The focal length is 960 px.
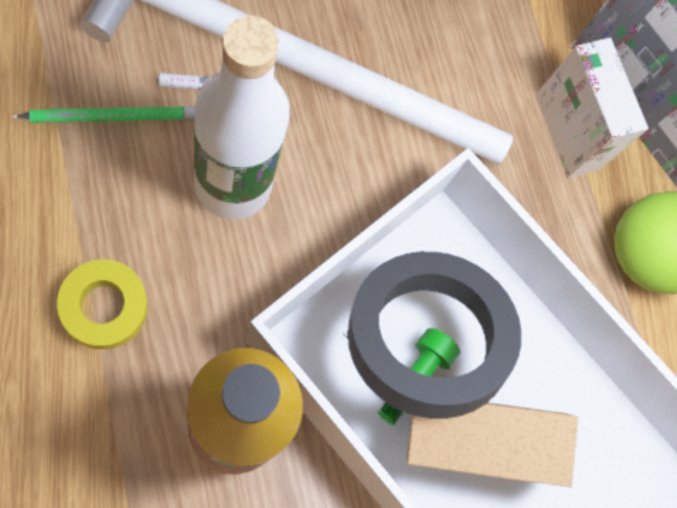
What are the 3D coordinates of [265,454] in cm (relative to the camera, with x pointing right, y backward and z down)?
(-4.1, -54.5, 11.4)

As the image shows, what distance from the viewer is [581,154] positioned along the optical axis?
0.75 m

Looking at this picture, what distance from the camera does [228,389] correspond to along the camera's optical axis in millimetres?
497

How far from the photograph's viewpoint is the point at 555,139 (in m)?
0.78

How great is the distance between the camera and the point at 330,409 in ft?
2.06

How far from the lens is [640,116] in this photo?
0.70 metres

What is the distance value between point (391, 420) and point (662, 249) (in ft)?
0.75

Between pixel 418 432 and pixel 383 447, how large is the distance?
6.7 cm

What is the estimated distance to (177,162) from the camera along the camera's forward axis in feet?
2.41

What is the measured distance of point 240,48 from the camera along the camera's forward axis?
0.51 m

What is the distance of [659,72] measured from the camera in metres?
0.73

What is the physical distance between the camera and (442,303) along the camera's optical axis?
28.84 inches

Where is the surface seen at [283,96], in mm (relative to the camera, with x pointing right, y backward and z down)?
(-34, -600, -98)

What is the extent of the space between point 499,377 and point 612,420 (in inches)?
6.01

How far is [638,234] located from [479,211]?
114 mm

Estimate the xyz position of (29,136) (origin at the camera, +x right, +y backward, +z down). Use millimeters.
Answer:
(-237, -722, -90)
